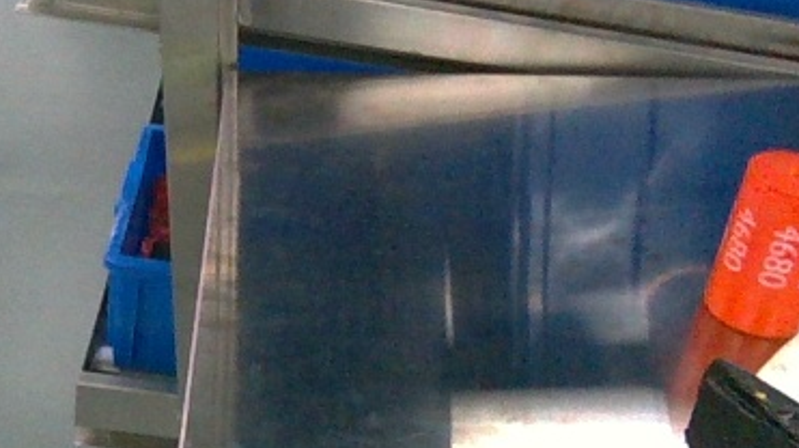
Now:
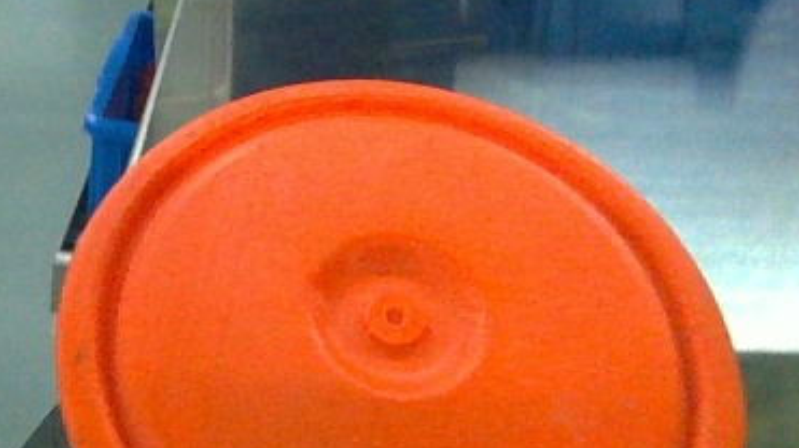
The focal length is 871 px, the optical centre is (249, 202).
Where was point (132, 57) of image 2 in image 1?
[146, 174]
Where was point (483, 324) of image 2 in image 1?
out of view
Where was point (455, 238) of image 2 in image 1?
out of view
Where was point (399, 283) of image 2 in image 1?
out of view
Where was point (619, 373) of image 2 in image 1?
out of view
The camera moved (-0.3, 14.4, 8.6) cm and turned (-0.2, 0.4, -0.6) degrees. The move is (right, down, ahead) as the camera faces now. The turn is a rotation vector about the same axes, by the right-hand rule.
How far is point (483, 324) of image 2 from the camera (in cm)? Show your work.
In image 1: out of view, so can't triangulate
Depth ≈ 6.4 cm
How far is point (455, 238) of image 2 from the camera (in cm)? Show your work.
In image 1: out of view, so can't triangulate
Depth ≈ 6.5 cm
